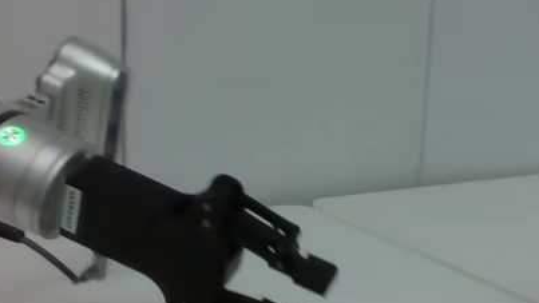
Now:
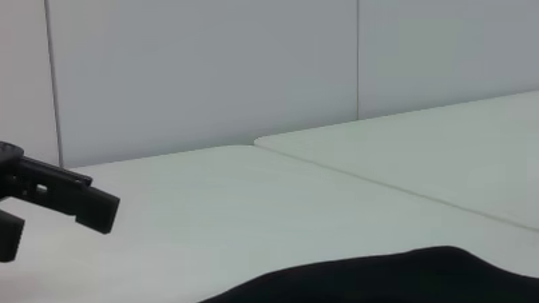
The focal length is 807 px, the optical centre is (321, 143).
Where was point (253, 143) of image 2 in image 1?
[312, 205]
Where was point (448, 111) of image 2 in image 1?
[512, 183]
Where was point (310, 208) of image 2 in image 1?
[362, 283]
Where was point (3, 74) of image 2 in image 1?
hidden
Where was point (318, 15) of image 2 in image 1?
[385, 80]
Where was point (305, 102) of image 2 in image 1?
[366, 165]
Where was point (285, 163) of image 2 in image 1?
[341, 229]
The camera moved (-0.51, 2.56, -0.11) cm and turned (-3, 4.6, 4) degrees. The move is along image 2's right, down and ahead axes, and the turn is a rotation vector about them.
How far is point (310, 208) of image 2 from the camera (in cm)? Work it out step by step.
Same point in image 1: (362, 283)
Lens distortion: small
Without the rotation = (362, 283) rotated by (3, -4.6, -4) degrees = (305, 239)
Shift in y = 239 − 208 = 31 px
Pixels from centre = 239 − 143 = 96 px
Depth = (focal length × move down − pixels from centre × move ahead) ÷ shift = (807 × 2.56 − 96 × (-0.11)) ÷ 31 = (2065.92 − (-10.56)) ÷ 31 = 2076.48 ÷ 31 = 67.0 cm
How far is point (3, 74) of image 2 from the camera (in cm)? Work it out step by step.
Same point in image 1: hidden, so can't triangulate
Depth by eye ≈ 77.3 cm
